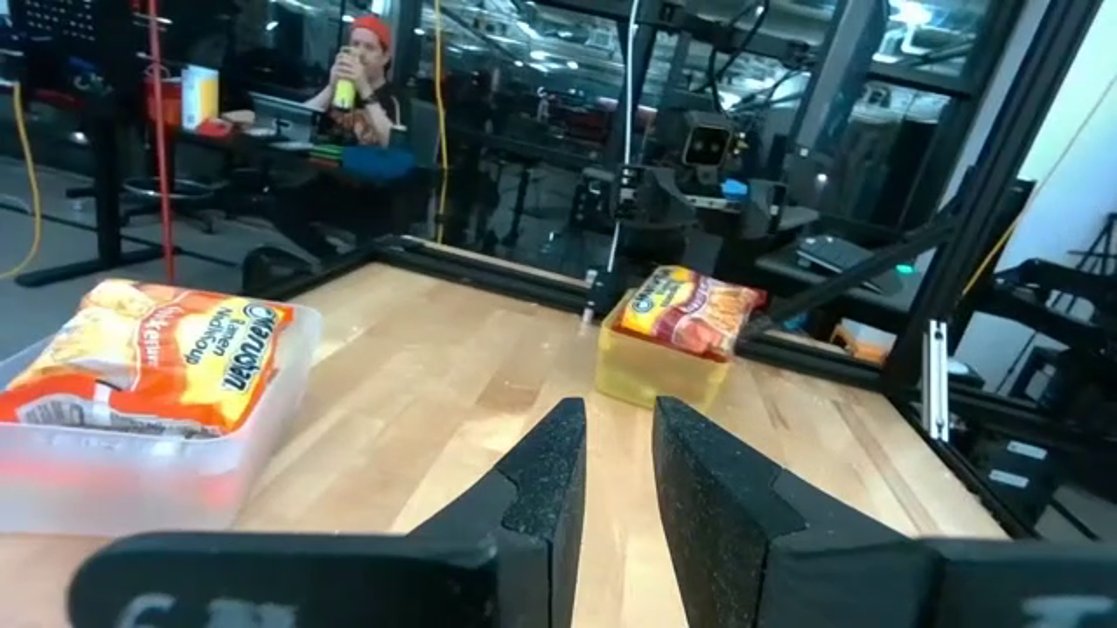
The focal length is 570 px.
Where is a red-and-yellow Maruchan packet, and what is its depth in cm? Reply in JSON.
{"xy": [688, 311], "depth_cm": 53.7}
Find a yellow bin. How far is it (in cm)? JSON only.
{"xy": [646, 372], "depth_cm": 54.2}
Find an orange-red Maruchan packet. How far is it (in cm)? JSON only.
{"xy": [152, 367], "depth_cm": 29.2}
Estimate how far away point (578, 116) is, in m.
3.221
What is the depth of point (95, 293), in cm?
33.0
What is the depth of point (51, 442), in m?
0.259
